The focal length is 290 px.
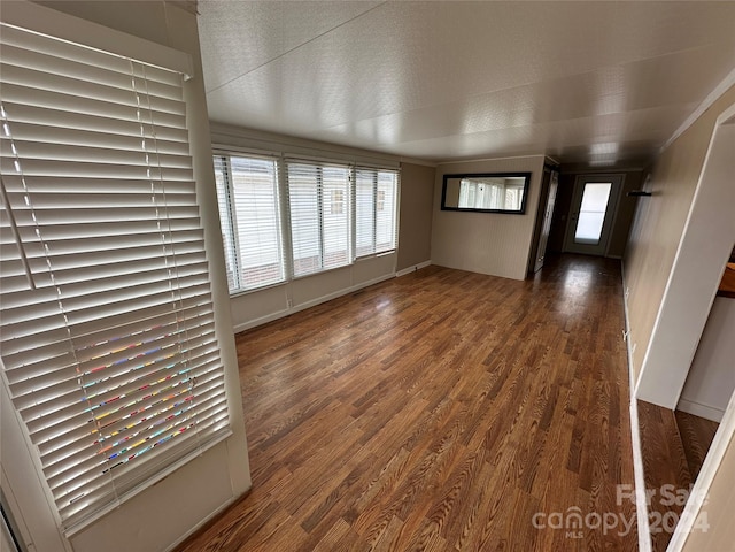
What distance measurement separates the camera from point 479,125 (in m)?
2.73

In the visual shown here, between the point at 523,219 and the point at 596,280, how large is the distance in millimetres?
1865

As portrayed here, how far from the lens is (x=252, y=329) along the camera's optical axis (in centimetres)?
341

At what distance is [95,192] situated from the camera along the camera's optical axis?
88 centimetres

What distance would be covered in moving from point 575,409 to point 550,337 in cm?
123

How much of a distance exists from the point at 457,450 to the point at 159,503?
156 cm

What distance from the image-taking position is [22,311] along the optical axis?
800 mm

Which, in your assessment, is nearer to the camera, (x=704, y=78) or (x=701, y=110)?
(x=704, y=78)

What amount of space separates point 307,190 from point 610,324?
4077 mm

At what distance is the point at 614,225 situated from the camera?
7.04 meters

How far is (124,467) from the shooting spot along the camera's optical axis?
1077mm

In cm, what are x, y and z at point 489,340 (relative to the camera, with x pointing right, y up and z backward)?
(133, -71, -316)

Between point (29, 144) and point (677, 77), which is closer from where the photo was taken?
point (29, 144)

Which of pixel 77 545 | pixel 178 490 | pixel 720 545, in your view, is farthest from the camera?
pixel 178 490

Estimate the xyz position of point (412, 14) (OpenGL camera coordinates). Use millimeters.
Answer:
(166, 955, -1061)

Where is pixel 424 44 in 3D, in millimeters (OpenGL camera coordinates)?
(249, 1013, -1270)

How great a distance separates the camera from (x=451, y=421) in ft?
6.70

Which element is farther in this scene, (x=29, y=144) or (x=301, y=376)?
(x=301, y=376)

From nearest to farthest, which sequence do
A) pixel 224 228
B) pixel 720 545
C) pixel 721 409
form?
pixel 720 545 < pixel 721 409 < pixel 224 228

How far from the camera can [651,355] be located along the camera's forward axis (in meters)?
2.05

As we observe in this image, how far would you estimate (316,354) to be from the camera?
288 cm

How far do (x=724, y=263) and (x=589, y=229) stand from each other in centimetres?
679

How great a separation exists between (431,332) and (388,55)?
2.68 metres
